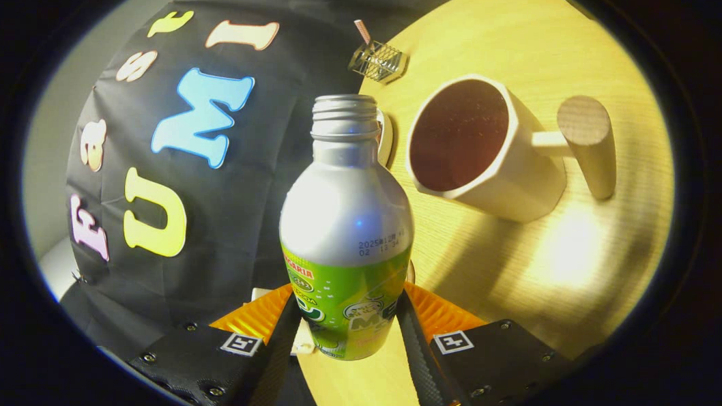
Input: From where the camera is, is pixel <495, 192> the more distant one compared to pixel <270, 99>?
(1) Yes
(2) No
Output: (2)
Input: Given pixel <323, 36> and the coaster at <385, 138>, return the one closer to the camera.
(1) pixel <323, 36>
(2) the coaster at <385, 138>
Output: (2)
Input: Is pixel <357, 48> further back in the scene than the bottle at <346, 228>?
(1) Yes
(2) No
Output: (1)
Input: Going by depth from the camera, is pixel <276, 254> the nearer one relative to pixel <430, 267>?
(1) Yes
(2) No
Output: (2)
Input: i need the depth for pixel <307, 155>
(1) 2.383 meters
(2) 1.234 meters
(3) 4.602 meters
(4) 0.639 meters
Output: (4)
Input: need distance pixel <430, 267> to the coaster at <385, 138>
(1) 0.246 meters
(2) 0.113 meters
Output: (1)
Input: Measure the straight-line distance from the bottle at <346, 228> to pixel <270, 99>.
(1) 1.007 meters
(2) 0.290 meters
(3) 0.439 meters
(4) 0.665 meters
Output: (4)
